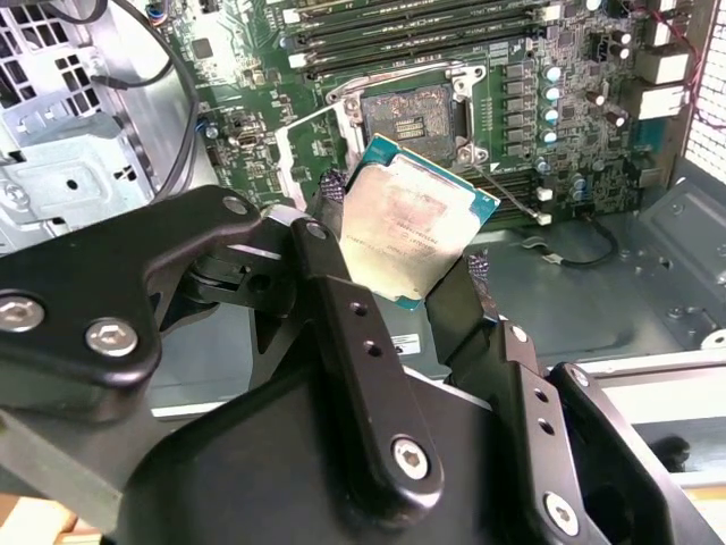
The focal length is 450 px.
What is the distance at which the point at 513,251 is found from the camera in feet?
1.093

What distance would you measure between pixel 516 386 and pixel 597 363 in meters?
0.157

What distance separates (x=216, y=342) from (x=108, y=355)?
0.818 feet

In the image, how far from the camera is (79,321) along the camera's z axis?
63 millimetres

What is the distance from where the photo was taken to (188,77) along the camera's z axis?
0.921 feet

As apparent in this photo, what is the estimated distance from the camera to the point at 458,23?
26.5 centimetres

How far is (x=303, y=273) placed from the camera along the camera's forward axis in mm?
97

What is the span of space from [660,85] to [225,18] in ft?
0.858

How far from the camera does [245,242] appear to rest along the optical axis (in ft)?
0.340

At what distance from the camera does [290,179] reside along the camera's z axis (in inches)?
10.57

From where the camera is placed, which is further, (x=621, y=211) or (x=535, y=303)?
(x=621, y=211)

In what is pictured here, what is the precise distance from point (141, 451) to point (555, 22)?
302 mm

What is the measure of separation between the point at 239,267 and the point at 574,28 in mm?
267

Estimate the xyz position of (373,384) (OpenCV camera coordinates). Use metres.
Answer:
(0.002, 0.018, 0.072)

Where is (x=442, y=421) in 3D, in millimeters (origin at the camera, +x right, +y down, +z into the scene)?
(14, 27, 79)

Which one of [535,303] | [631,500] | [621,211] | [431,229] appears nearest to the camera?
[631,500]

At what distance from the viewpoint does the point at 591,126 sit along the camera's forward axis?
0.986ft

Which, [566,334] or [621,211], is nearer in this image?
[566,334]

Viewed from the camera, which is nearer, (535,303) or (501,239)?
(535,303)

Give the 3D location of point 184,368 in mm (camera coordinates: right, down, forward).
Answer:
(-111, 61, 281)

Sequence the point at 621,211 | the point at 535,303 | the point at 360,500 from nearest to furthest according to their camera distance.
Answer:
the point at 360,500
the point at 535,303
the point at 621,211

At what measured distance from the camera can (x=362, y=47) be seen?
0.897 ft

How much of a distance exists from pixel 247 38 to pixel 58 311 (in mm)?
261
